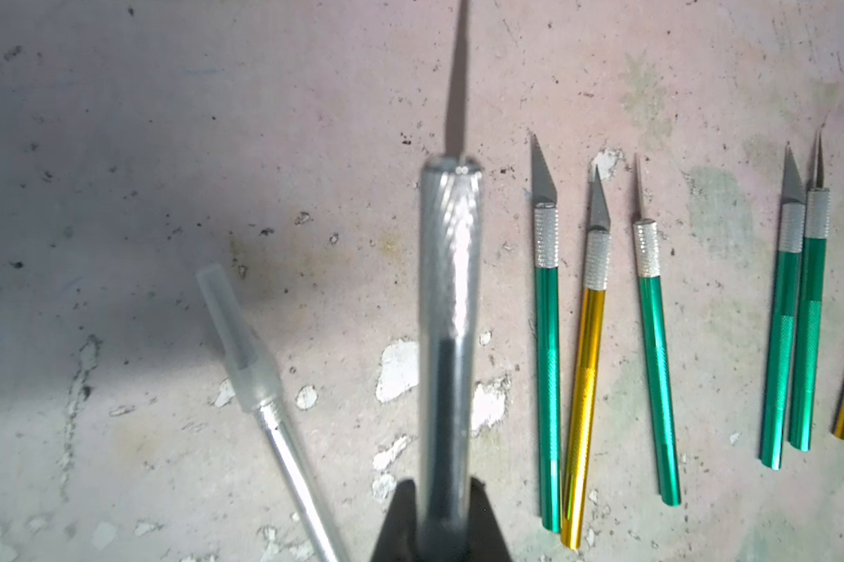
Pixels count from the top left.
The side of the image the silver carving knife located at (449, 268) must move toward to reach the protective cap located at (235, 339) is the left.
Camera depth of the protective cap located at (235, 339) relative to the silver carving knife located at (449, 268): farther.
